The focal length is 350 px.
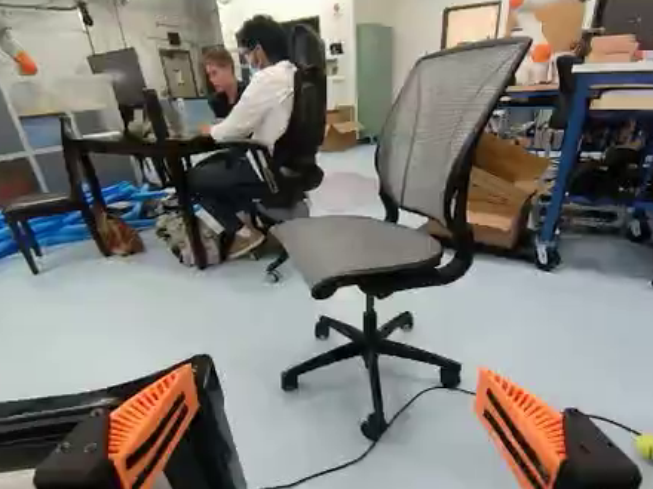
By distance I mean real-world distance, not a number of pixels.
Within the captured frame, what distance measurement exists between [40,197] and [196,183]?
1.468 m

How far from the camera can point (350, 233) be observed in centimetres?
114.7

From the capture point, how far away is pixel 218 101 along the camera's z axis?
262.7cm

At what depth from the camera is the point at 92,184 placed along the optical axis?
8.957 ft

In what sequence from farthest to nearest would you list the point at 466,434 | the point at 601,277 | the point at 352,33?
the point at 352,33 > the point at 601,277 > the point at 466,434

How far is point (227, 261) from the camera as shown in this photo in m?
2.459

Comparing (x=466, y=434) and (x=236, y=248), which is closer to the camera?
(x=466, y=434)

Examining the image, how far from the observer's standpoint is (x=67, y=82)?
3.434m

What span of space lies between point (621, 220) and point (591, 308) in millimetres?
1381

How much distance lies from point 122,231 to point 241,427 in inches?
80.82

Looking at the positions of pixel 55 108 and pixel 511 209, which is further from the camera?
pixel 55 108

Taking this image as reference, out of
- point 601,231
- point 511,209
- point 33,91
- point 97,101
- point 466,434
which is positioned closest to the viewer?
point 466,434

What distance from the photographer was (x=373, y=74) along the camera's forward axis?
21.356 ft

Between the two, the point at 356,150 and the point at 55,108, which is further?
the point at 356,150

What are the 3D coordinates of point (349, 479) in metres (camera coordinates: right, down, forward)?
(0.066, 0.664, 0.900)

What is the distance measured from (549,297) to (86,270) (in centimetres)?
287.5

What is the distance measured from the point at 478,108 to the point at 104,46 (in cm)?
831.5

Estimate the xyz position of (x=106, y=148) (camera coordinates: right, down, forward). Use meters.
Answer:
(-1.436, -0.608, 2.474)

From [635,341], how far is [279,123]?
1.861 meters

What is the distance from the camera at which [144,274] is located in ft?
7.672

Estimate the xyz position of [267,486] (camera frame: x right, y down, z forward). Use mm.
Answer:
(-165, 680, 897)

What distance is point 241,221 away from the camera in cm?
241.6

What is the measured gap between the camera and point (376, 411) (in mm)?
1035
